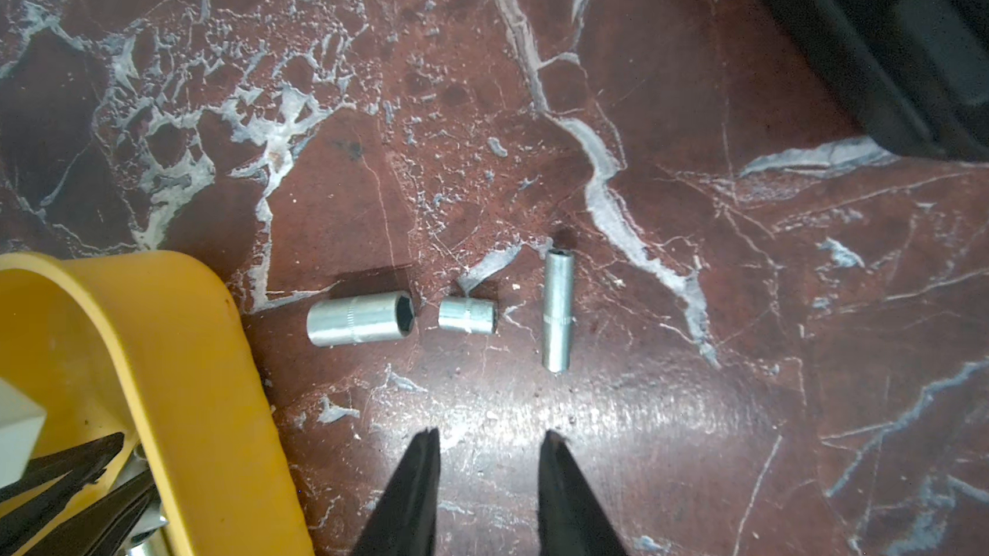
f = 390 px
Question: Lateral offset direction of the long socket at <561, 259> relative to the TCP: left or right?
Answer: The answer is right.

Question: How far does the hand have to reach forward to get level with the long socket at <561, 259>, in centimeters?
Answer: Looks like 7.5 cm.

